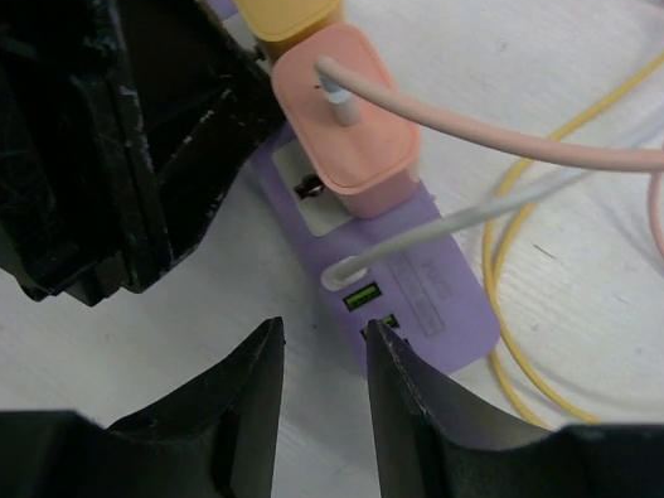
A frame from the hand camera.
### I want to know how far the spot at pixel (188, 139) is from the camera.
A: 12.4 cm
B: 120.5 cm
C: 26.4 cm
D: 56.4 cm
A

### Measure the spot at pixel (274, 276) to the spot at pixel (188, 139), straight line.
A: 8.6 cm
B: 4.5 cm
C: 2.4 cm
D: 1.2 cm
A

### Quick check: how far is the spot at pixel (149, 364) from the spot at pixel (515, 327)?
A: 14.8 cm
B: 24.8 cm
A

### What's the depth of the spot at pixel (120, 49) in this frame?
A: 8.1 cm
B: 13.6 cm
A

### Find the depth of the spot at pixel (417, 78).
A: 19.9 cm
B: 31.0 cm
A

### the depth at the spot at pixel (274, 276)?
A: 19.9 cm
B: 40.1 cm
A

